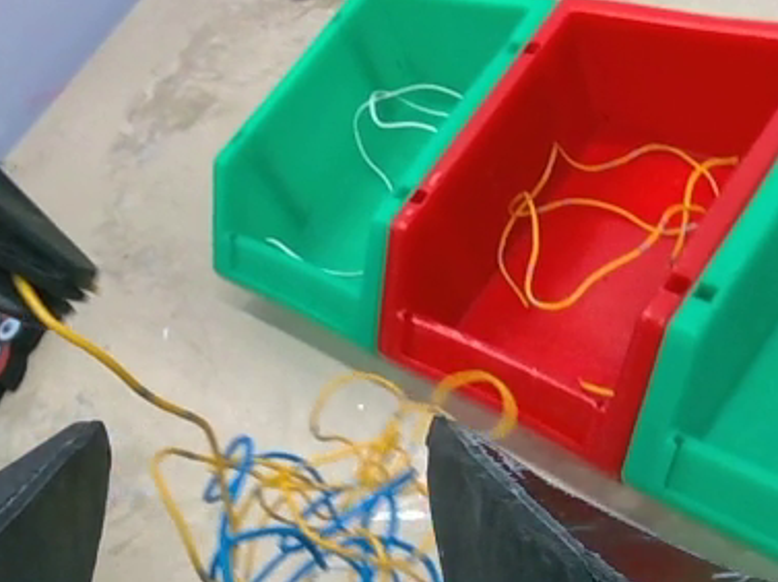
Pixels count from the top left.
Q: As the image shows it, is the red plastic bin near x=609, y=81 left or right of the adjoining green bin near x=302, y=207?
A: right
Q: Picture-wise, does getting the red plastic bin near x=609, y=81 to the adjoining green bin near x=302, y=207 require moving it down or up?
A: down
